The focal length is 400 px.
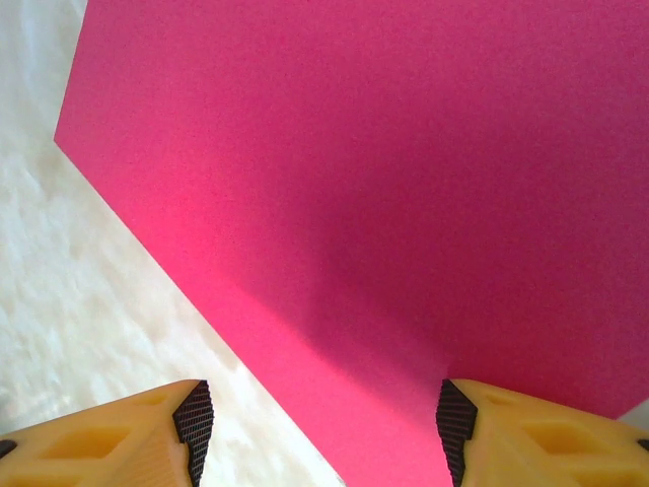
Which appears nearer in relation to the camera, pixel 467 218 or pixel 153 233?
pixel 467 218

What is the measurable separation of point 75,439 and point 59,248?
13.0 cm

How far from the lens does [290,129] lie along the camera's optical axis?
0.340 feet

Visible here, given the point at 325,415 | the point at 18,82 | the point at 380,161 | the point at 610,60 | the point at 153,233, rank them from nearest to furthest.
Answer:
1. the point at 610,60
2. the point at 380,161
3. the point at 325,415
4. the point at 153,233
5. the point at 18,82

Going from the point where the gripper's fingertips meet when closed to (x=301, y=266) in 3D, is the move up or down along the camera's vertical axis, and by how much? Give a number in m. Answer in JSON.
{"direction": "up", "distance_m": 0.030}

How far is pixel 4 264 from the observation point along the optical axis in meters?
0.20

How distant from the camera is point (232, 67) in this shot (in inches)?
4.30

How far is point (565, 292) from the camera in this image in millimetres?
76

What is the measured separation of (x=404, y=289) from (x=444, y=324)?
0.01 metres

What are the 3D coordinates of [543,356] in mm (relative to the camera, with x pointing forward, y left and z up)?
(79, -44, -22)

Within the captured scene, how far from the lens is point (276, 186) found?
0.11m

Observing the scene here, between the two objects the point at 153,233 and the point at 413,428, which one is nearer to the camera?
the point at 413,428

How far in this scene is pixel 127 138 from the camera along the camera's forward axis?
0.444 feet

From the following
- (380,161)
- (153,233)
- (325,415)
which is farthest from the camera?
(153,233)

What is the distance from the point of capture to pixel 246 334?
0.402 ft

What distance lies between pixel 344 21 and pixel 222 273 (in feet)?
0.25

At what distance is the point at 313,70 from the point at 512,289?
2.68 inches

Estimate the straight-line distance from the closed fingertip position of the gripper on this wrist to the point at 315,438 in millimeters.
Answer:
31

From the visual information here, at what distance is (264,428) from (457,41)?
11.8 centimetres

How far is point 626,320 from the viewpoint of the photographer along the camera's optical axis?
0.07m

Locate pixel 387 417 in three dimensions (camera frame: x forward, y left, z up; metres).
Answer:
(0.102, -0.016, -0.044)

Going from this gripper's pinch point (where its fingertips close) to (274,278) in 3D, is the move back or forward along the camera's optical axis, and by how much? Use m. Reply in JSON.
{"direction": "forward", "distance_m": 0.020}

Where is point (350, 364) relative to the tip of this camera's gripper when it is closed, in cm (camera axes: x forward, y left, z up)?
(1.2, -0.6, 0.4)

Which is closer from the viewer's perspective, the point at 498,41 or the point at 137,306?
the point at 498,41

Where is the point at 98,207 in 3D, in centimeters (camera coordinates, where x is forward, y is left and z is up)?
(15.2, 8.6, 1.5)

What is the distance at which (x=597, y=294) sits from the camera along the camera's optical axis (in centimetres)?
7.3

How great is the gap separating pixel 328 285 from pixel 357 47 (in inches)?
2.29
